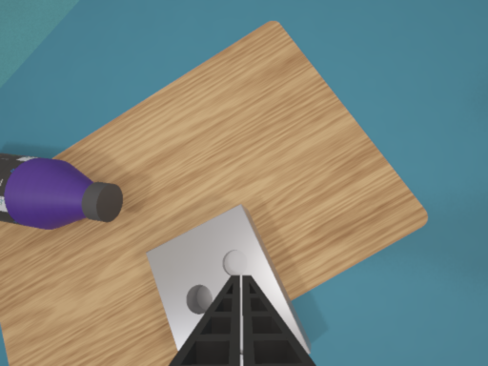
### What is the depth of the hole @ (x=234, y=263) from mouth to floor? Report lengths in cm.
0.5

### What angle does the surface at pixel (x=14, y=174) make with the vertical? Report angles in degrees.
75

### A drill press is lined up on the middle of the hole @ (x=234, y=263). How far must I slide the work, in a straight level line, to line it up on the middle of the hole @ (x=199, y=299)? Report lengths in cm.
3.4

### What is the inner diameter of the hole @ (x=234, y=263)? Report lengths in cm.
1.8

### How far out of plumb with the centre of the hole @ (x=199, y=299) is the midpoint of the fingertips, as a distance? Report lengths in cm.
4.5

